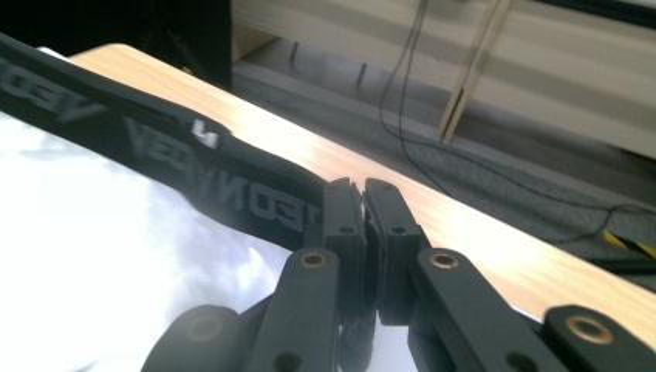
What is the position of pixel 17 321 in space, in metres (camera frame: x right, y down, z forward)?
(-0.205, 0.090, 0.222)

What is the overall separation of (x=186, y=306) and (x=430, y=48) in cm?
124.5

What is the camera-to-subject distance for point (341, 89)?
5.553ft

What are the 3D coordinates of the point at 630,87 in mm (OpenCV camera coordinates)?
(943, -306, 1035)

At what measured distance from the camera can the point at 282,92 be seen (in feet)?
5.349

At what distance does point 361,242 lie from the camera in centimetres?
7.9

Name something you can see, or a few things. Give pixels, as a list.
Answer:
- band (194, 163)

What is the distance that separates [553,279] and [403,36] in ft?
3.710

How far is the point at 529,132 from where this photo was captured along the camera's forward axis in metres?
1.563

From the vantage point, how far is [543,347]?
0.048 metres

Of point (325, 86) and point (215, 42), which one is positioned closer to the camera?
point (215, 42)

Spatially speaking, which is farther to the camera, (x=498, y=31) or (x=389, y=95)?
(x=389, y=95)

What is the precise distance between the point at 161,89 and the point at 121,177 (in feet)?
0.619

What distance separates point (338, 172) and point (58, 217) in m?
0.260

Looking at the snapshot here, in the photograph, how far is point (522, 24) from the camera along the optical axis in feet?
3.494

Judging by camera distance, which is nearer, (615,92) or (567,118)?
(615,92)

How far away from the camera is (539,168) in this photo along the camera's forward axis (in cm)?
140.3

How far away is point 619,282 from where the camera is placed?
1.012ft
